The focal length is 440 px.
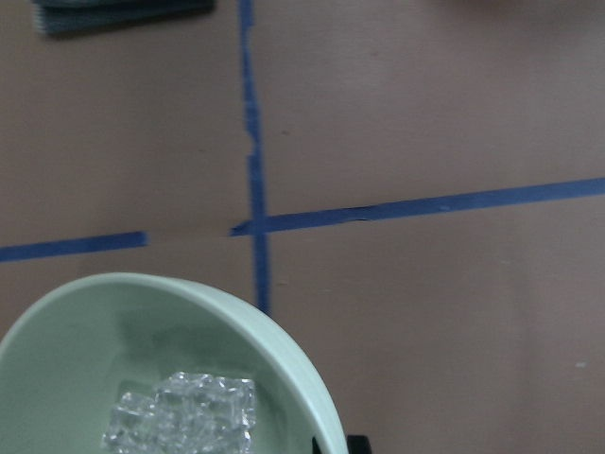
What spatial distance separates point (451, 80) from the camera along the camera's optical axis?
0.273 metres

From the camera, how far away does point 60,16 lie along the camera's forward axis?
0.299 m

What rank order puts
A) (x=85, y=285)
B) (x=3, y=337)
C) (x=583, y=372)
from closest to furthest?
(x=85, y=285) → (x=583, y=372) → (x=3, y=337)

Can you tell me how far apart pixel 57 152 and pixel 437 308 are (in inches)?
10.40

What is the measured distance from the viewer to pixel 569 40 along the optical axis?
0.270 metres

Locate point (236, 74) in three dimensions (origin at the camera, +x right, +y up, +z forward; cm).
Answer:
(-4.4, 9.9, 28.6)

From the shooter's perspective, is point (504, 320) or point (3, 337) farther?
point (3, 337)

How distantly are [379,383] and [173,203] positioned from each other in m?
0.169

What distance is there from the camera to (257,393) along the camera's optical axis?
0.192m

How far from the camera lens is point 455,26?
10.89 inches

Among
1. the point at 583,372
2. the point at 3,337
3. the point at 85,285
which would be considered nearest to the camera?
the point at 85,285

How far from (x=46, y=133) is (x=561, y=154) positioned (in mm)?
329

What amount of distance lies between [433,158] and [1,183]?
0.928ft

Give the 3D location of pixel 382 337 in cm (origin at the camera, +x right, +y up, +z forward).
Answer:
(4.7, -6.7, 26.2)

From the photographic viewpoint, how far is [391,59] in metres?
0.278

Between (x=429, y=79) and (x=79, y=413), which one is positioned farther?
(x=429, y=79)

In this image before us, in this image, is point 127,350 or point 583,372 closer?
point 127,350

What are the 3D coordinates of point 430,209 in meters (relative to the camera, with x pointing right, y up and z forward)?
(0.078, 0.010, 0.267)

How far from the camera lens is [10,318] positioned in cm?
28.1

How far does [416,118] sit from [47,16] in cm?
26.0

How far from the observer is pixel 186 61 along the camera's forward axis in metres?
0.289

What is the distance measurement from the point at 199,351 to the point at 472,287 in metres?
0.162

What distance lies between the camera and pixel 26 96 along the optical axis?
296mm
